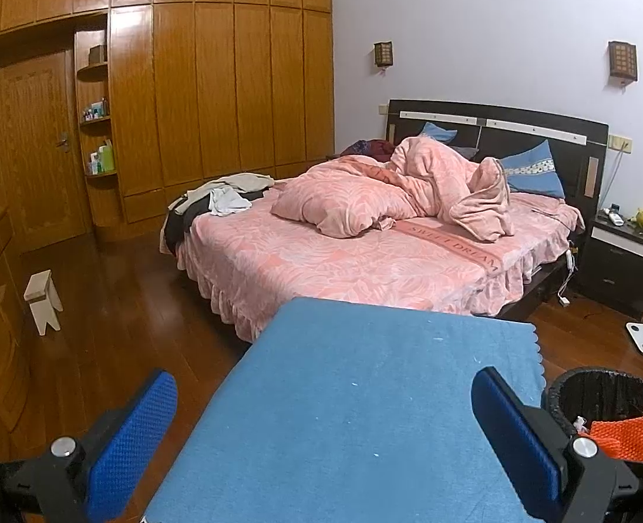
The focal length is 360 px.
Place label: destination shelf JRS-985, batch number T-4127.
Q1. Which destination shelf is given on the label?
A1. JRS-985

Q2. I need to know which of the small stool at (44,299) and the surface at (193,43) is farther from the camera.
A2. The surface at (193,43)

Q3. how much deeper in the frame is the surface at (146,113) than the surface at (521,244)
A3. Approx. 1.27 m

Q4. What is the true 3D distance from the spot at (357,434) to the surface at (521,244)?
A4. Approx. 1.23 m

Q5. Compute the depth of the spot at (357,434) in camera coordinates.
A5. Approx. 0.51 m

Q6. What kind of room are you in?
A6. You are in a bedroom with a dark wooden floor.

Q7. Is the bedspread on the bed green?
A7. No, the bedspread is pink.

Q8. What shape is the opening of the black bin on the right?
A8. Round

